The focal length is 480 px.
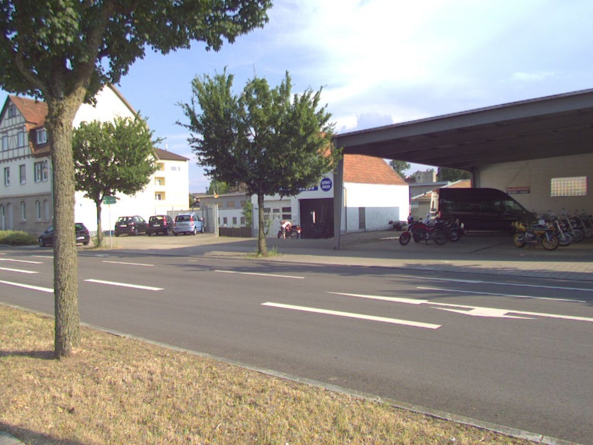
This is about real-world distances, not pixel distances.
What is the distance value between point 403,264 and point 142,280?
8.10 m

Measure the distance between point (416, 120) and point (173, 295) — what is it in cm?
1266

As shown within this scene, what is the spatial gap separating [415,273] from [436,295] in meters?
3.96

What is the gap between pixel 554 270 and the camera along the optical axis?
44.1ft

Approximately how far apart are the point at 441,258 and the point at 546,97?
19.7 ft

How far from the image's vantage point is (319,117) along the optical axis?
62.6ft

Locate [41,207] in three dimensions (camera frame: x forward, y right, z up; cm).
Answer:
(3565, -1999, 109)

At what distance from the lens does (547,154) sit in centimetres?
3093

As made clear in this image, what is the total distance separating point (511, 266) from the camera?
1443 cm

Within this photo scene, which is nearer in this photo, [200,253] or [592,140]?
[200,253]

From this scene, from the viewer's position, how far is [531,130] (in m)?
20.5

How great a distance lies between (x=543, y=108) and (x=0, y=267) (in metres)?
19.4

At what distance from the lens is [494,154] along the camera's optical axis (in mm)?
28846

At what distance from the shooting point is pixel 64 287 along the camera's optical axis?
10973 millimetres

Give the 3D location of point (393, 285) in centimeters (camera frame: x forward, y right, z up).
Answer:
(1106, 213, -137)

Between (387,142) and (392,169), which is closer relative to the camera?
(387,142)

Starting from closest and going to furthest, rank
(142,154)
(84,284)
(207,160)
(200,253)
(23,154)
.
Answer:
(84,284) < (207,160) < (200,253) < (142,154) < (23,154)

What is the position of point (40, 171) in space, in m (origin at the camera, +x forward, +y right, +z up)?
(35.59, -20.03, 3.88)

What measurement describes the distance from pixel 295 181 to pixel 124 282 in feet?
28.5

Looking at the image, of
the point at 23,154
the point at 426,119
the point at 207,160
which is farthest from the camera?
the point at 23,154

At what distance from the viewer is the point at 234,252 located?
21.7m

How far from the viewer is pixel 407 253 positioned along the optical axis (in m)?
18.9

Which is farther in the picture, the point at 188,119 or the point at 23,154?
the point at 23,154
